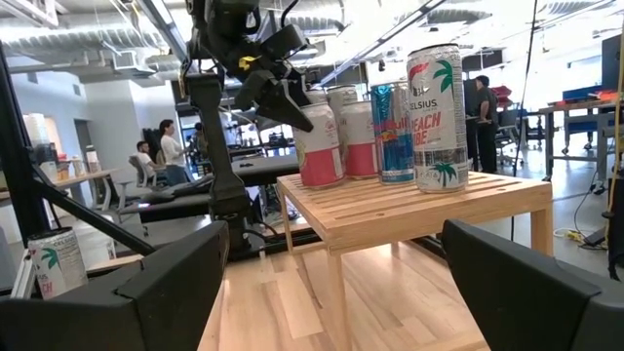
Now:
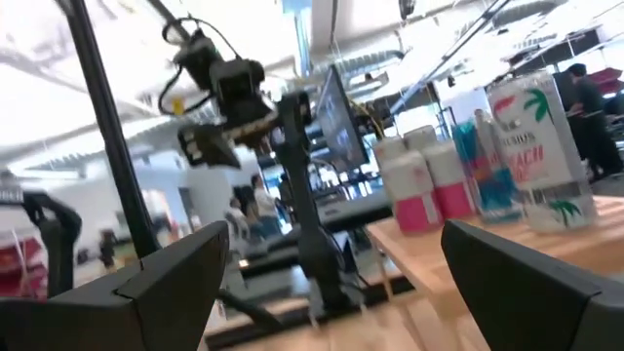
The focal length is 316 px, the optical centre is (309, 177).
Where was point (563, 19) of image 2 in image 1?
[480, 33]
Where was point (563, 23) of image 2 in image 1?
[480, 37]
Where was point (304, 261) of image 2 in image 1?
[214, 206]
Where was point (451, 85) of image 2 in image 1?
[381, 70]
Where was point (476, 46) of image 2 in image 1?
[409, 37]
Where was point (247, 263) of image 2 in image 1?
[147, 206]
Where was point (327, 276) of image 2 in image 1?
[234, 221]
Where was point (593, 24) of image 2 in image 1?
[500, 45]
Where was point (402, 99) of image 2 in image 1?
[334, 73]
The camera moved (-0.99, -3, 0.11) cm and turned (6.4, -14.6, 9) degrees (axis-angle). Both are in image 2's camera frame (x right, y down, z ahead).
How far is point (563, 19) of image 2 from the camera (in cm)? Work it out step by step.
Match in image 1: (480, 33)
Lens distortion: small
Corrected for the turn = (480, 33) rotated by (-6.4, 14.6, -9) degrees = (562, 18)
Disparity in x = 562 - 563 = -1 px, too small to triangulate
Depth ≈ 433.0 cm
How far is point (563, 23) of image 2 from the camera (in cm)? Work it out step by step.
Match in image 1: (480, 37)
Lens distortion: small
Corrected for the turn = (480, 37) rotated by (-6.4, 14.6, -9) degrees = (563, 22)
Disparity in y = 22 - 23 = -1 px, too small to triangulate
Depth ≈ 433.9 cm
